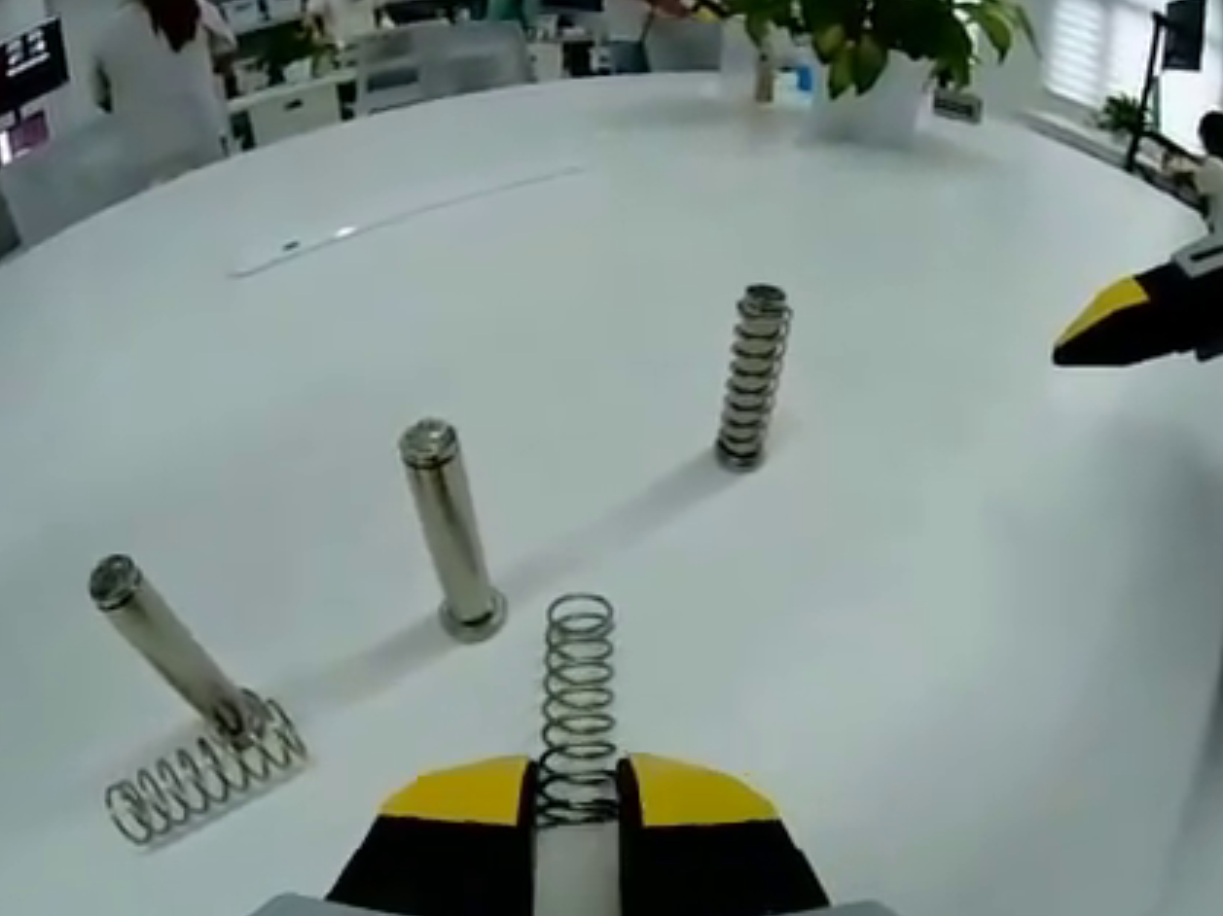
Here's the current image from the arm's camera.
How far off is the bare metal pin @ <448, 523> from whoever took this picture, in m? 0.124 meters.
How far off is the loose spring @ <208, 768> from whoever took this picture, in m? 0.117 meters.
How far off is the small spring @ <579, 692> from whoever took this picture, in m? 0.137 meters.
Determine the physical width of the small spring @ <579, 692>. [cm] 1.7 centimeters.
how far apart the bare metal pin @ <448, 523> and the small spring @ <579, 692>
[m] 0.050 meters.
